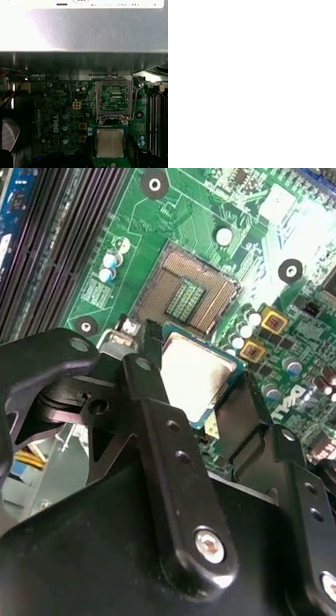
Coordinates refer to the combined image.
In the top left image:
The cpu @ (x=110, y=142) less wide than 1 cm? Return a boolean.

false

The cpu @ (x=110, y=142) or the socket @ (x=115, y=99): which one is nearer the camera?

The cpu.

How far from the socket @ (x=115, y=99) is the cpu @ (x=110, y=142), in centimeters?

~6.7 cm

